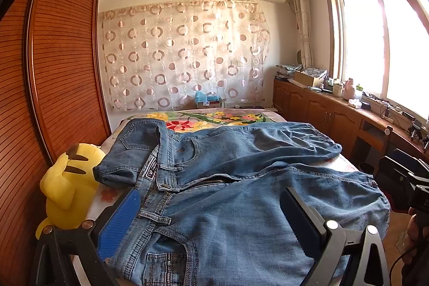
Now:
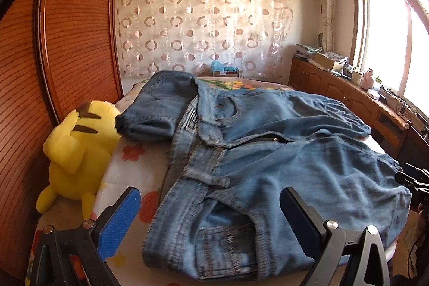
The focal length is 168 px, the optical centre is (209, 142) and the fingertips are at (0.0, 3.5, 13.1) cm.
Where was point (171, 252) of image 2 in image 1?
[124, 267]
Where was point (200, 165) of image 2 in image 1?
[151, 207]
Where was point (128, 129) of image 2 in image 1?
[102, 178]
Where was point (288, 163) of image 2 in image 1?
[231, 201]
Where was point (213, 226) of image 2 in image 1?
[159, 253]
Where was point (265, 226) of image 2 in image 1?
[195, 255]
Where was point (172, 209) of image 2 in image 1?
[128, 239]
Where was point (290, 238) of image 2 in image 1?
[215, 265]
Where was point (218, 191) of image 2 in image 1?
[161, 227]
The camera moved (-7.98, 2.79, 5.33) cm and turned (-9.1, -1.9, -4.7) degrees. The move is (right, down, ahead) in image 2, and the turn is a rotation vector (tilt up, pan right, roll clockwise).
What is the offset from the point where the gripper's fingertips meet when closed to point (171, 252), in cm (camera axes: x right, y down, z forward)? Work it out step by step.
Same point in image 1: (124, 267)
Lens distortion: too large to triangulate
Estimated depth ≈ 12.0 cm
Right of the camera ≈ -3.3 cm
Down from the camera ≈ 9.6 cm
From the fingertips = (right, down, depth) - fingertips = (-3.3, 9.6, 12.0) - (0.0, 3.5, 13.1) = (-3.3, 6.1, -1.1) cm
Would closing now pinch that exact spot? no
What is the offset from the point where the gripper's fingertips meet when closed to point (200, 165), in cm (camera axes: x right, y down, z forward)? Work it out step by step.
Same point in image 1: (151, 207)
Lens distortion: too large to triangulate
Estimated depth ≈ 20.8 cm
Right of the camera = (x - centre x) · depth / focal length = (200 - 209) · 20.8 / 168 = -1.1 cm
Down from the camera = (y - centre y) · depth / focal length = (165 - 142) · 20.8 / 168 = 2.8 cm
From the fingertips = (right, down, depth) - fingertips = (-1.1, 2.8, 20.8) - (0.0, 3.5, 13.1) = (-1.1, -0.7, 7.7) cm
Would closing now pinch that exact spot? no
